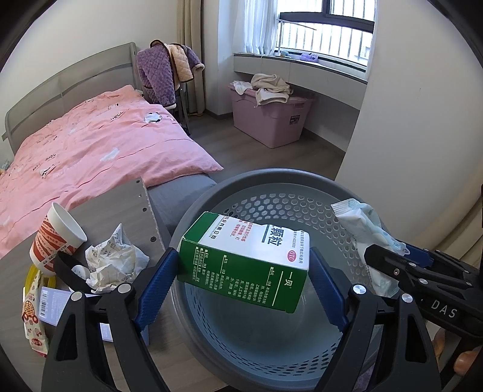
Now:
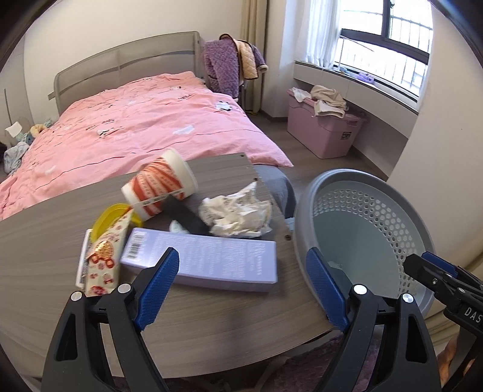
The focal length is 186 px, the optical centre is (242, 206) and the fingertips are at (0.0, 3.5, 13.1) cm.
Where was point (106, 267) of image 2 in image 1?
[34, 322]
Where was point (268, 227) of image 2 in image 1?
[137, 275]
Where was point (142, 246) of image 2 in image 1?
[46, 304]
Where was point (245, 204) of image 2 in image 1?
[110, 253]
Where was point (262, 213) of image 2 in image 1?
[125, 262]
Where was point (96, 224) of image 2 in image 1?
[26, 282]
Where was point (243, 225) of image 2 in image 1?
[104, 280]
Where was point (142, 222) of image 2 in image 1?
[52, 277]
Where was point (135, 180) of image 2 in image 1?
[34, 242]
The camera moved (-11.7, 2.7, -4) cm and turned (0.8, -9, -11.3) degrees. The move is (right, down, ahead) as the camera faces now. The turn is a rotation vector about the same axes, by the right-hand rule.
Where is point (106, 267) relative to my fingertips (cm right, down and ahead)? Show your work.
Same point in image 1: (34, 322)
Lens distortion: too large to triangulate
Depth by eye ≈ 14.6 cm
Right of the camera ≈ -13.9 cm
Down from the camera ≈ 6.3 cm
Offset = (right, down, depth) - fingertips = (-13.9, 6.3, 14.6) - (0.0, 3.5, 13.1) = (-13.9, 2.8, 1.5) cm
Is that point where the fingertips would close? no
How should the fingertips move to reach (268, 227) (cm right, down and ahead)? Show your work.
Same point in image 1: (137, 275)
Lens distortion: too large to triangulate
Depth by eye ≈ 21.0 cm
Right of the camera = (x - centre x) · depth / focal length = (268 - 242) · 21.0 / 186 = 2.9 cm
Down from the camera = (y - centre y) · depth / focal length = (227 - 206) · 21.0 / 186 = 2.4 cm
Offset = (right, down, depth) - fingertips = (2.9, 2.4, 21.0) - (0.0, 3.5, 13.1) = (2.9, -1.1, 7.9) cm
Is that point where the fingertips would close? no
